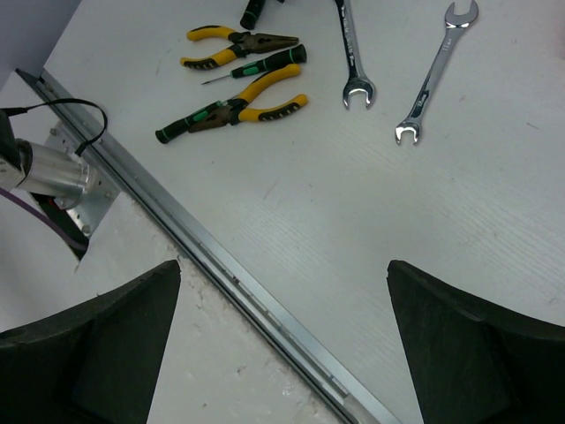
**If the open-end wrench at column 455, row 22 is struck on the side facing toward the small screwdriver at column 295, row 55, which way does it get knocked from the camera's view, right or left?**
right

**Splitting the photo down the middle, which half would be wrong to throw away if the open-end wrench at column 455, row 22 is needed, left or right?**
right

